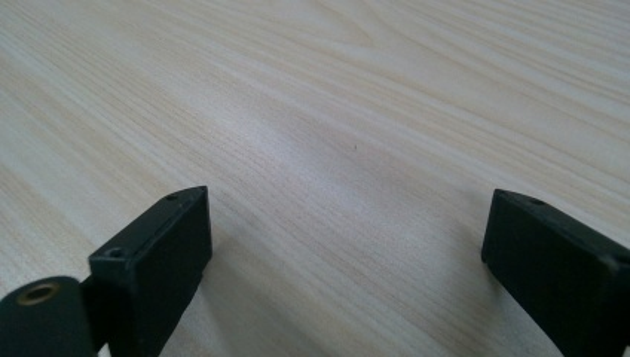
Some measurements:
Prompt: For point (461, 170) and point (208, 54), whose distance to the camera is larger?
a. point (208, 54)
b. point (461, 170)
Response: a

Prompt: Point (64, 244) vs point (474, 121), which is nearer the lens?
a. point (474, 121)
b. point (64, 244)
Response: b

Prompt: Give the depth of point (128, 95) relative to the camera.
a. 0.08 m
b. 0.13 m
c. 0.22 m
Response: b

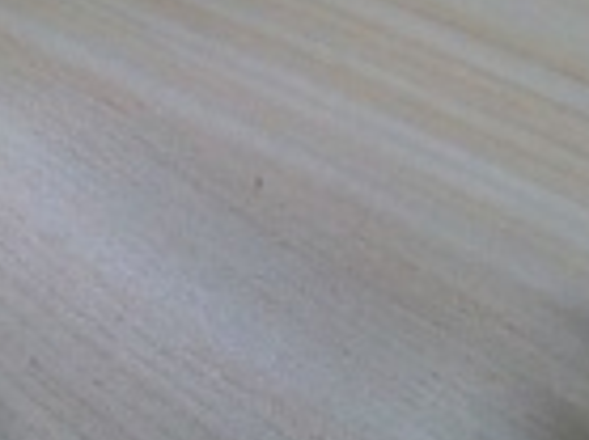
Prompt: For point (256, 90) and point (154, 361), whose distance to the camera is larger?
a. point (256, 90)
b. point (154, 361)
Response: a

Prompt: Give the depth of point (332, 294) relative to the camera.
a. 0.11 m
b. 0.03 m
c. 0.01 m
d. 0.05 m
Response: a

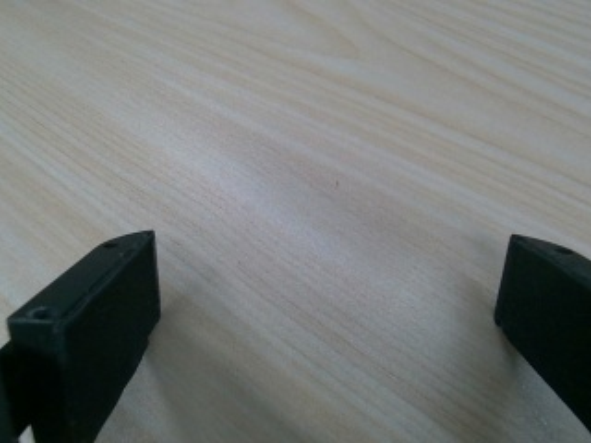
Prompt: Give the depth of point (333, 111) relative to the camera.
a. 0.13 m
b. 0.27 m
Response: a

